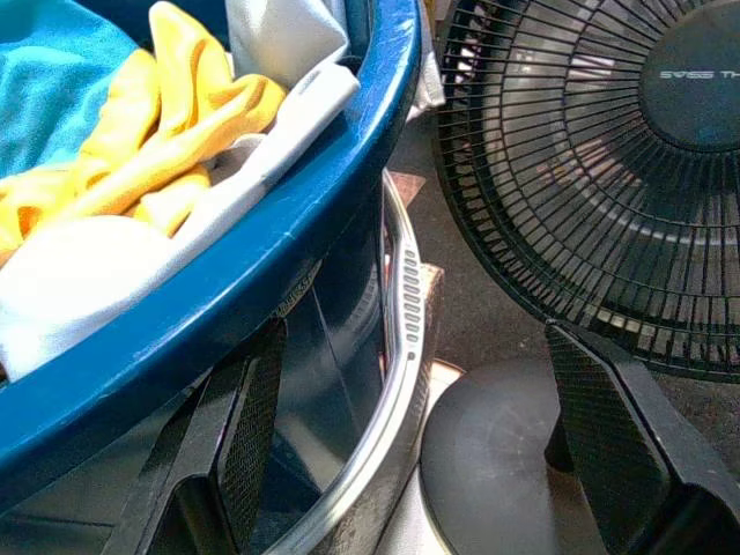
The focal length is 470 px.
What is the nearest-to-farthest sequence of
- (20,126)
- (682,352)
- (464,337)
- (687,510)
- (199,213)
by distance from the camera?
1. (687,510)
2. (199,213)
3. (20,126)
4. (682,352)
5. (464,337)

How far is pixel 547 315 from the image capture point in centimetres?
33.5

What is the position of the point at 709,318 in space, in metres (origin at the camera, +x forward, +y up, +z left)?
(0.278, -0.028, -0.202)

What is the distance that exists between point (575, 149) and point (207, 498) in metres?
0.297

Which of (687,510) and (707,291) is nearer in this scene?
(687,510)

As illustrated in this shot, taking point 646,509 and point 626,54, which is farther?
point 626,54

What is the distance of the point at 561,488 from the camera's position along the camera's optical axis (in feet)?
1.742

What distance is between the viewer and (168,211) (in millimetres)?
131

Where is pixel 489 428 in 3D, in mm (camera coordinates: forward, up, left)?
(593, -199, -152)

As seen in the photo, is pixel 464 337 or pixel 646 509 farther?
pixel 464 337

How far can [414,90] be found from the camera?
0.120m

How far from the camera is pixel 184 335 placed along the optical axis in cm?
7.9

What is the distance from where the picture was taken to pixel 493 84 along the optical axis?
302 mm

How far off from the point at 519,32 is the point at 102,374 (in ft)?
0.985

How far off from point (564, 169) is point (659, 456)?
266mm

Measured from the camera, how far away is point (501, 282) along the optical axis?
0.352m

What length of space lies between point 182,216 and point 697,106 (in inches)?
10.59

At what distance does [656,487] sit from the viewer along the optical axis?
2.69 inches

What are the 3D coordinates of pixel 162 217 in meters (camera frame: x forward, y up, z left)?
(0.129, 0.015, 0.057)

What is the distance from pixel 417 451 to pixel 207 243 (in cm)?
54.1

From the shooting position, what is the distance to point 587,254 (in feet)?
1.020

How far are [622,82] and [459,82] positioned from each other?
9.7cm

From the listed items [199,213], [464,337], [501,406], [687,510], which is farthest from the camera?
[464,337]
